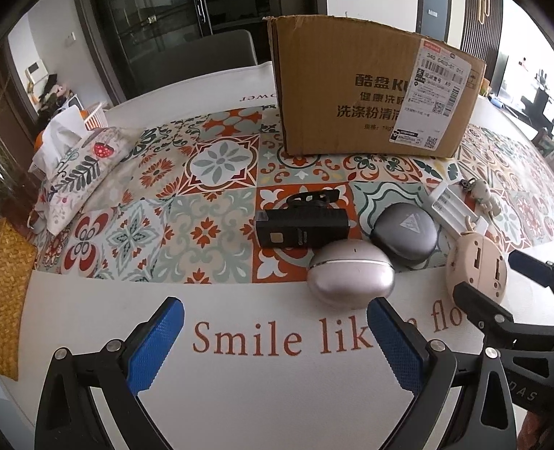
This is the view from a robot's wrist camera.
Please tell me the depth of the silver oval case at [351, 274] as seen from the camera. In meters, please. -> 0.137 m
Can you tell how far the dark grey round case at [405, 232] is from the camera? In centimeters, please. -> 15.1 cm
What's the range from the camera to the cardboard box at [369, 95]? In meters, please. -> 0.172 m
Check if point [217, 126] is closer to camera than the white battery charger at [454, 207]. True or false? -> False
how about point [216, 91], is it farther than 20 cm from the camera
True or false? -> True
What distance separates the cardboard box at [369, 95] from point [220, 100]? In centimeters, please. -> 30.3 cm
